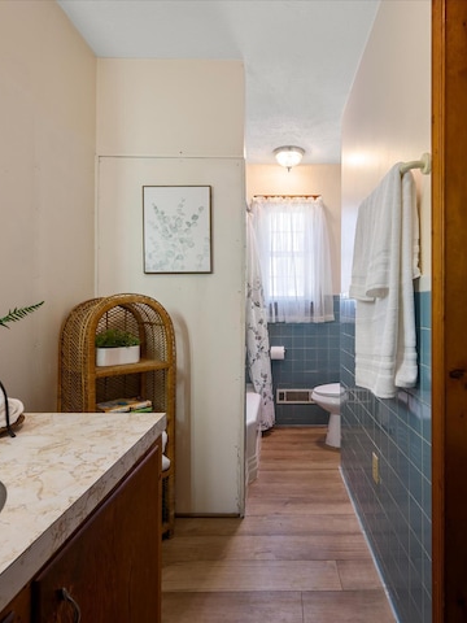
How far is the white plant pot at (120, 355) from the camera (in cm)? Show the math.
Edges: (95, 357), (140, 354)
Physical span ≈ 20.4 cm
Span in the image = √((140 − 95)² + (357 − 354)²) = 45 px
Focal length ≈ 350 px
Distance = focal length × physical span / span in the image = 350 × 20.4 / 45 = 158.7 cm
